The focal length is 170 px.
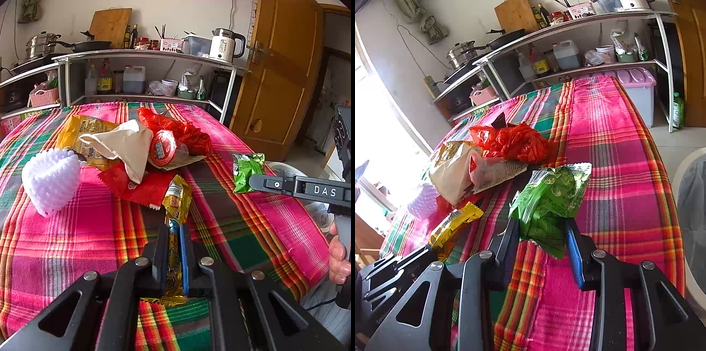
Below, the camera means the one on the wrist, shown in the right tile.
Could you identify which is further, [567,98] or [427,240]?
[567,98]

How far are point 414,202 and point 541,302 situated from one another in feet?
0.79

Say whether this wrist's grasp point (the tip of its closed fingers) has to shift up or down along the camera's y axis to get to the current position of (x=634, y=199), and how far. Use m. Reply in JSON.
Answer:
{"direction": "up", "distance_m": 0.021}

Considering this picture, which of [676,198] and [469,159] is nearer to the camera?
[676,198]

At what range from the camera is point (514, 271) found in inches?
5.16

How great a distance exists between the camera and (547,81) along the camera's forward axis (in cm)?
116.0

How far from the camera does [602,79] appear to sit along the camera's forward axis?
332mm

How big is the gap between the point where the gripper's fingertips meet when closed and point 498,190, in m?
0.10

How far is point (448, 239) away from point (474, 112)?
1.32 m

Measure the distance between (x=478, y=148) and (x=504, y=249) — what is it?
0.18 meters

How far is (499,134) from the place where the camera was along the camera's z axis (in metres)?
0.20

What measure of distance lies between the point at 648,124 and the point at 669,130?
15.2 cm

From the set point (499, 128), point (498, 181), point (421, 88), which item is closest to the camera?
point (498, 181)

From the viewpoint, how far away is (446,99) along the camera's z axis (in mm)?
1289

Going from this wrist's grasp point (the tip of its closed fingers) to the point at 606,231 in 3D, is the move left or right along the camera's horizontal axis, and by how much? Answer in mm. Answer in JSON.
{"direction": "right", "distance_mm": 53}

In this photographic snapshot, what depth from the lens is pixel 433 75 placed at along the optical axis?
1.14 metres

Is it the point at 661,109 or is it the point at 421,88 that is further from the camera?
the point at 421,88

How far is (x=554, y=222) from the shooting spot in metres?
0.11

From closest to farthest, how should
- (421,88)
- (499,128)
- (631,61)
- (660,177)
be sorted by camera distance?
(660,177), (499,128), (631,61), (421,88)

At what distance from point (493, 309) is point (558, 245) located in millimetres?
87

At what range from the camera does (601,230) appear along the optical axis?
122 mm

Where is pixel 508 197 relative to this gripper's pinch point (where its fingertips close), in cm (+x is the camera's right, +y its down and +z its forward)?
(-3.6, -1.5, 7.2)

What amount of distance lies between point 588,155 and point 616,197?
6.7 centimetres

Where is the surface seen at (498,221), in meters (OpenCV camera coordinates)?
(-0.036, 0.051, 0.177)

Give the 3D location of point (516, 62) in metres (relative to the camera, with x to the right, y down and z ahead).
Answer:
(-0.123, -0.892, 1.092)

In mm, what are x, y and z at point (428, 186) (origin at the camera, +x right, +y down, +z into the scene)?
(-171, 17, 241)

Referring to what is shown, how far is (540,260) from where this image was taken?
5.02 inches
